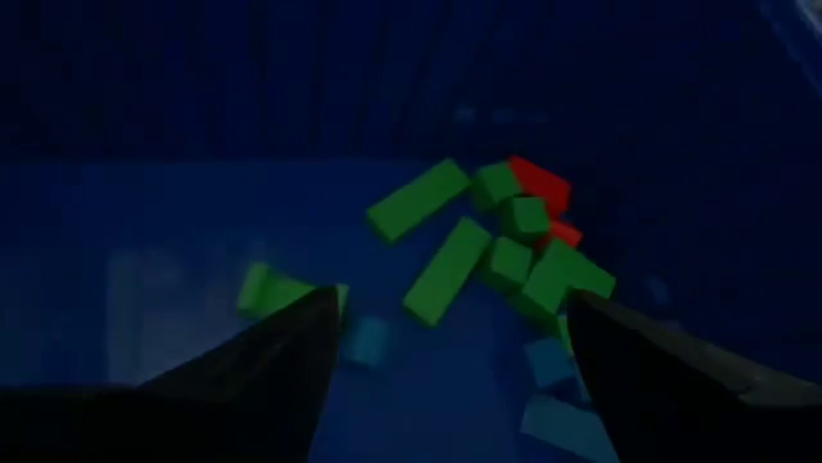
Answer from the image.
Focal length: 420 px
Reading the image from right to left, which do you come to first, the small pale blue block at pixel 366,340 or the greenish rectangular block at pixel 506,268? Return JSON.
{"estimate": "the greenish rectangular block"}
Are both of these false from the camera's view: 'the small pale blue block at pixel 366,340 is left of the gripper' and 'the gripper is right of the small pale blue block at pixel 366,340'? Return JSON.
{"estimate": "no"}
If the screen darkens row by row starting at the bottom, which of the greenish rectangular block at pixel 506,268 or the green block at pixel 424,197 goes dark first? Return JSON.
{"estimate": "the greenish rectangular block"}
